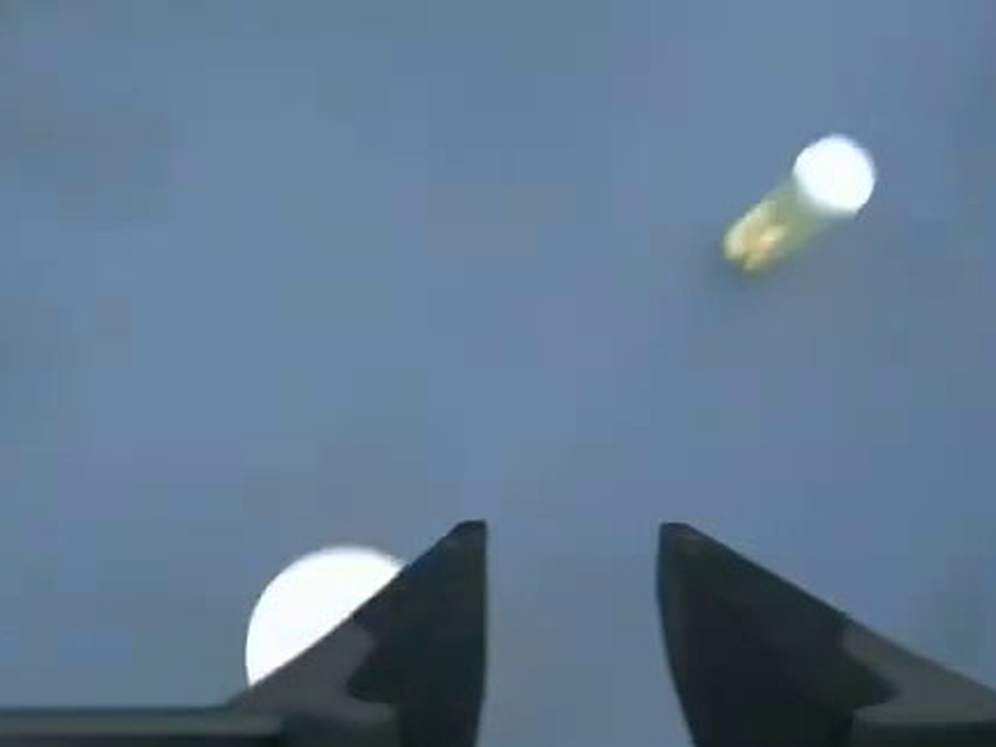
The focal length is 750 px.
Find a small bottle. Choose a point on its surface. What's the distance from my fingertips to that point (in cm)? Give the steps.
Where the fingertips would meet: pixel (577, 554), depth ≈ 11.0 cm
Small bottle: pixel (821, 195), depth ≈ 25.3 cm
Ahead = object depth - fingertip depth = 25.3 - 11.0 = 14.3 cm
Right of the fingertips ≈ 9.6 cm
Down from the fingertips ≈ -9.6 cm
Straight-line distance = sqrt(ahead^2 + right^2 + down^2) = sqrt(14.3^2 + 9.6^2 + (-9.6)^2) = 19.7 cm
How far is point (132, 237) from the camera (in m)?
0.249
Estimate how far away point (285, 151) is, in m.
0.269
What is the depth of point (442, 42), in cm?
29.6
